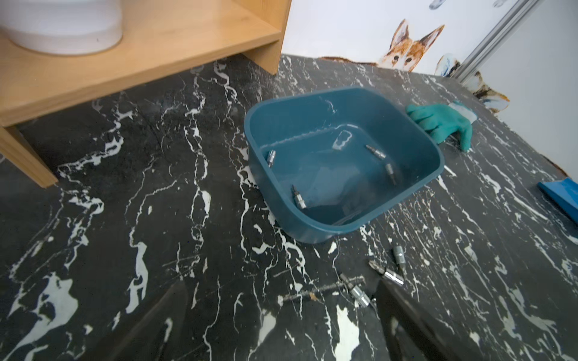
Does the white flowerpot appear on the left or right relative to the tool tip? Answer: left
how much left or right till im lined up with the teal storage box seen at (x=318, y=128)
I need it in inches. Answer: right 2.2 inches
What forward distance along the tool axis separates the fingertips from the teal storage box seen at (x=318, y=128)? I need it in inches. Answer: 10.1 inches
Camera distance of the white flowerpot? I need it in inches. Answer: 6.5 inches
